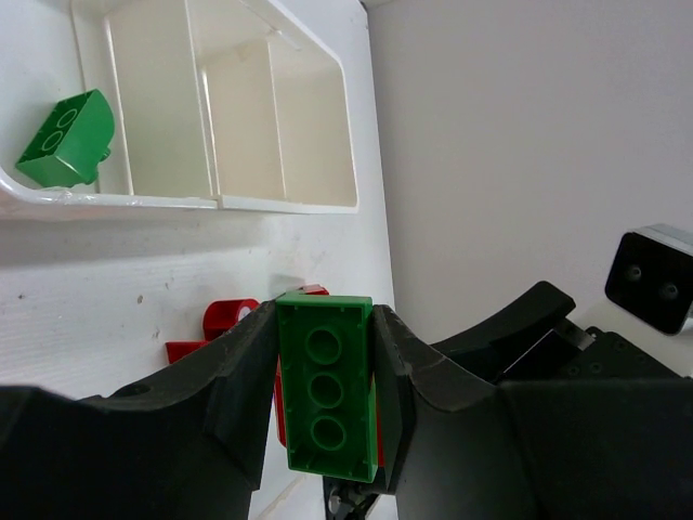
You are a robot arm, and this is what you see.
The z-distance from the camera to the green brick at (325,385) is 14 cm.
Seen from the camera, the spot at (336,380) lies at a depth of 14 cm.
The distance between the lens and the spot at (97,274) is 25 cm.
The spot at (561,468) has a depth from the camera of 3 cm.
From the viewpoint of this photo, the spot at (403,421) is 8 cm away.
